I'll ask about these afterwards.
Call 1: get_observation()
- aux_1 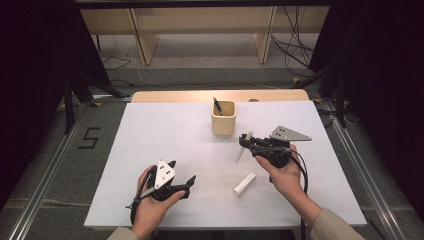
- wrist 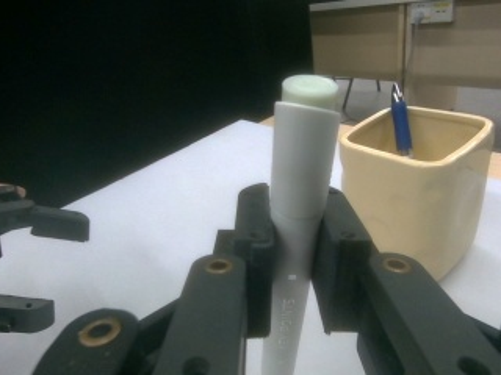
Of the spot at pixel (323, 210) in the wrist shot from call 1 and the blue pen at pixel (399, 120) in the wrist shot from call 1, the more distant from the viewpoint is the blue pen at pixel (399, 120) in the wrist shot from call 1.
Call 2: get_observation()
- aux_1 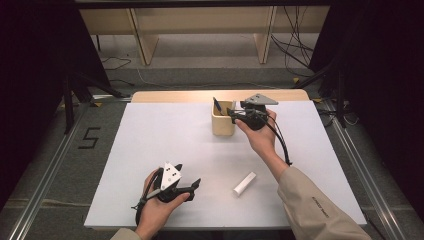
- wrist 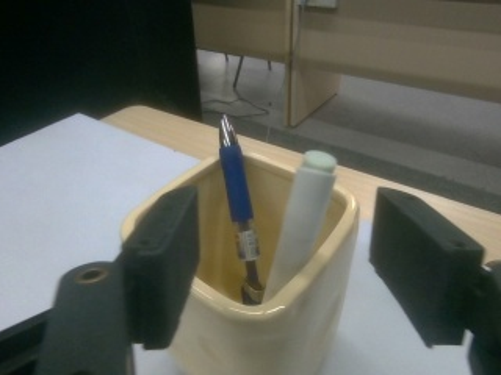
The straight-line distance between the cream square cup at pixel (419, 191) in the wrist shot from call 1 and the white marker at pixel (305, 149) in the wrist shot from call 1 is 6 inches.
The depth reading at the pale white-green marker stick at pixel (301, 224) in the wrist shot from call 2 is 5 inches.
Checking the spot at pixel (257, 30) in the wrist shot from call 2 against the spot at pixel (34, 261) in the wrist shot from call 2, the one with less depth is the spot at pixel (34, 261) in the wrist shot from call 2.
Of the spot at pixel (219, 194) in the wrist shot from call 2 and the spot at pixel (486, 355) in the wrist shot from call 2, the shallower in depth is the spot at pixel (486, 355) in the wrist shot from call 2.
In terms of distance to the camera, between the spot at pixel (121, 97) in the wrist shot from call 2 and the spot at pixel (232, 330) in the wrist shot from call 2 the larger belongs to the spot at pixel (121, 97) in the wrist shot from call 2.
